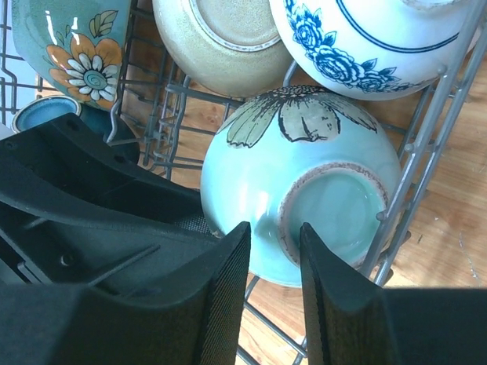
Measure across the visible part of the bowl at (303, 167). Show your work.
Physical size: about 9.9 cm
Edges: (205, 214), (395, 153)
Size in pixels = sqrt((395 - 205)^2 + (214 - 153)^2) = 200 px
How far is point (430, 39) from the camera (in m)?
0.140
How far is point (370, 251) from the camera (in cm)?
15.4
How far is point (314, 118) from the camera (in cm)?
15.7
